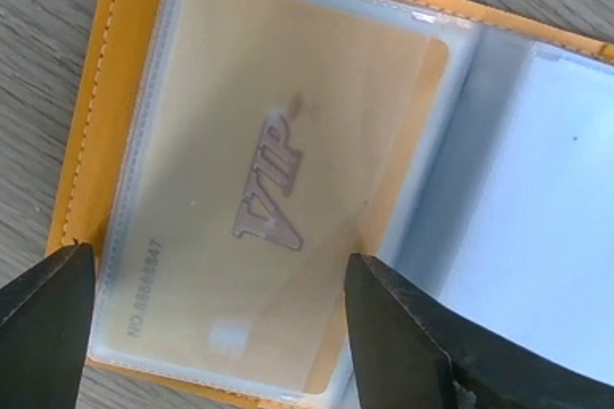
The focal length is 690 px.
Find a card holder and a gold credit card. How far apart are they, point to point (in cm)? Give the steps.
Card holder: pixel (333, 113), depth ~ 14.0 cm
Gold credit card: pixel (285, 102), depth ~ 13.9 cm
Difference in the image plane ~ 1.0 cm
Depth difference = 14.0 - 13.9 = 0.1 cm
Distance = sqrt(difference in the image plane**2 + depth difference**2) = sqrt(1.0**2 + 0.1**2) = 1.0 cm
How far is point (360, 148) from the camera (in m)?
0.142
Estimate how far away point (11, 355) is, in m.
0.098
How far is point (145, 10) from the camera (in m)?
0.138
